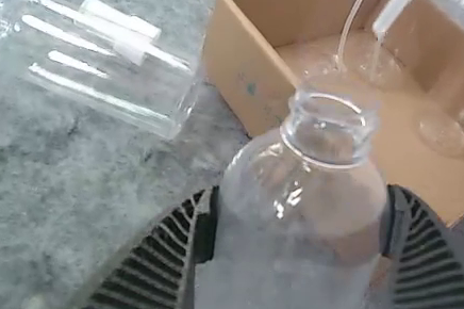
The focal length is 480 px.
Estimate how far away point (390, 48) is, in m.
0.355
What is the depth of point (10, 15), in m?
0.263
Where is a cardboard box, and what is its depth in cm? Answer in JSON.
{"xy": [270, 30], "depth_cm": 30.0}
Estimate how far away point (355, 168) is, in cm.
12.1
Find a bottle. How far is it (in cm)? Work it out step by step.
Pixel: (98, 57)
Edge pixels: (63, 95), (101, 2)
Apparent span = sqrt((101 - 63)**2 + (95 - 2)**2) = 100 px
Physical span ~ 5.5 cm
Depth = focal length * physical span / apparent span = 480 * 5.5 / 100 = 26.4 cm
